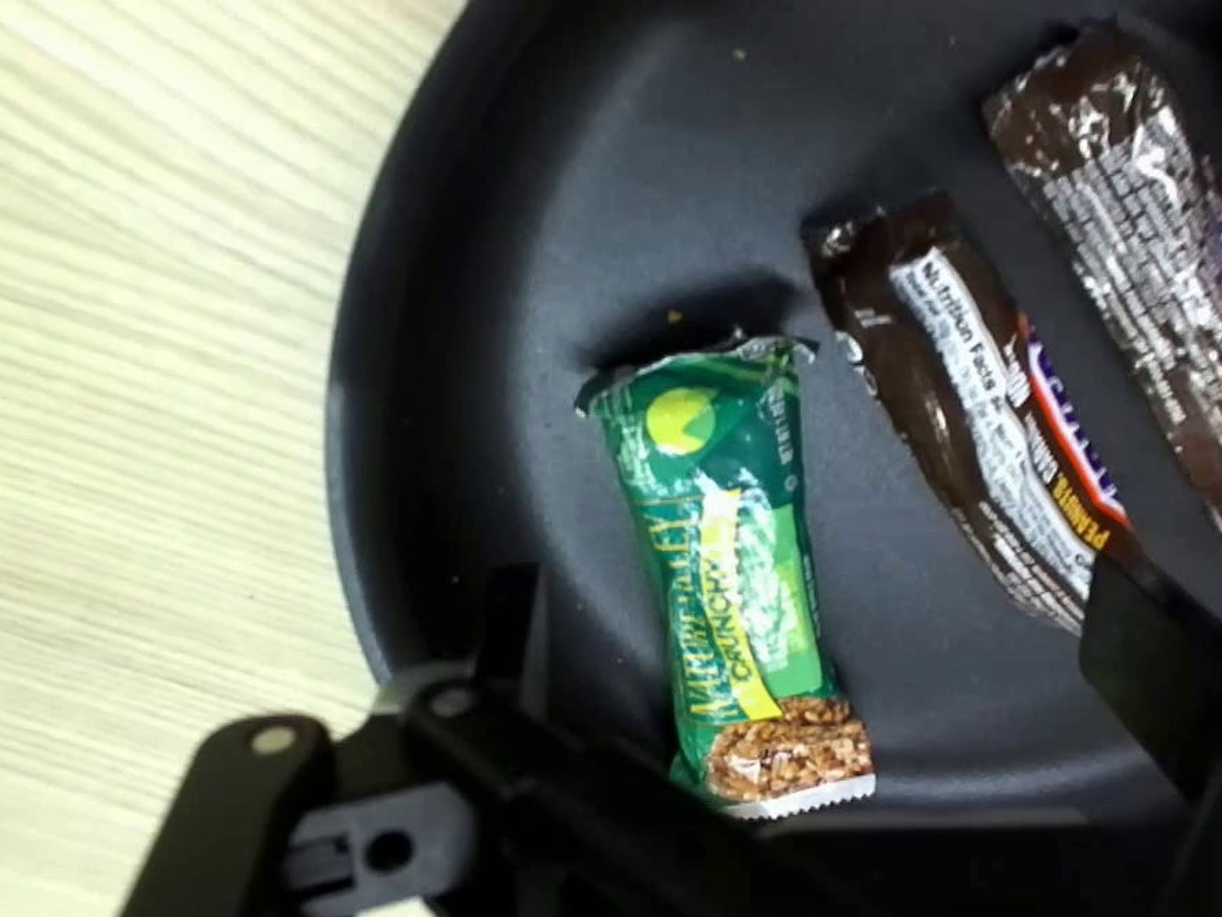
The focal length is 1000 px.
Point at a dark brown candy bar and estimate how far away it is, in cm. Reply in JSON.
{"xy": [921, 307], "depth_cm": 19.7}
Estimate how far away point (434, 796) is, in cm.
10.5
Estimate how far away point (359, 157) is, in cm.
21.1
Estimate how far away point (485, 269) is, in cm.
21.1
